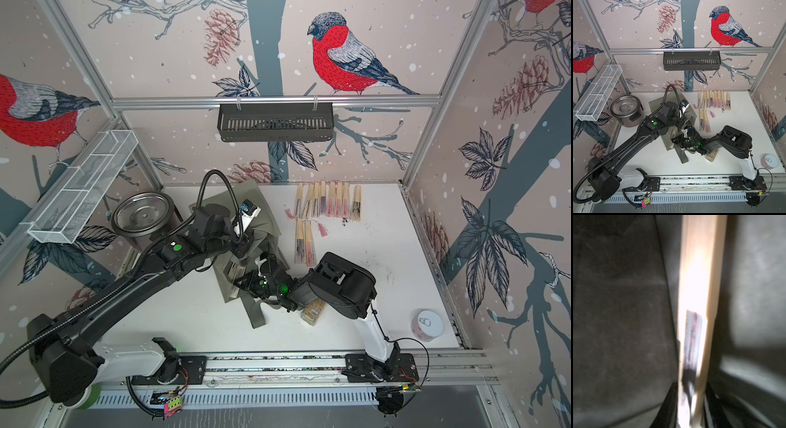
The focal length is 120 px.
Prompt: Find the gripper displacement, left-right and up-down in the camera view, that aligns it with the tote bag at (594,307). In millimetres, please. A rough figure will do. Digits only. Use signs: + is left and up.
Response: [90, 48]

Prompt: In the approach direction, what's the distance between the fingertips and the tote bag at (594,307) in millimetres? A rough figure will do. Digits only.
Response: 42

